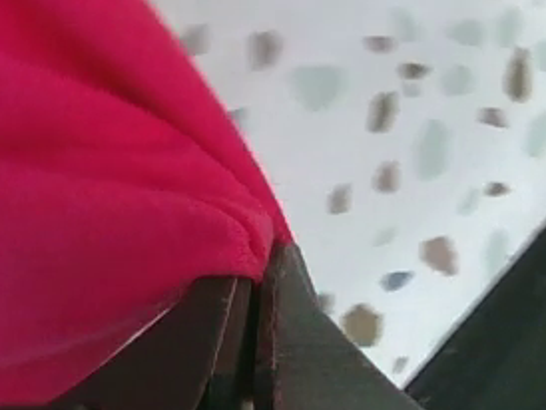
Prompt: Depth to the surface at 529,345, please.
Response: 12.7 inches

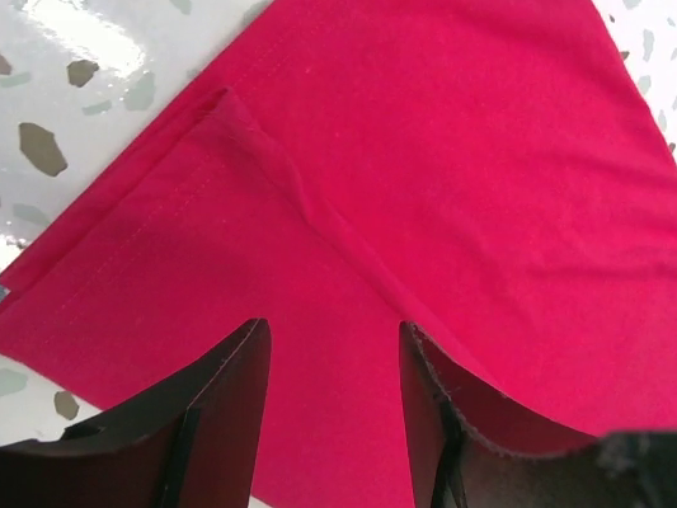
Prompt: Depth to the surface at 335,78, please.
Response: 8.9 inches

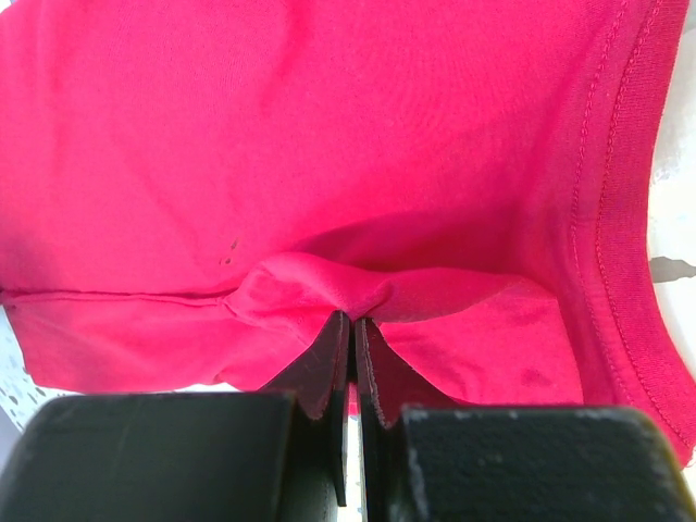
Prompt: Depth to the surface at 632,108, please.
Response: 5.7 inches

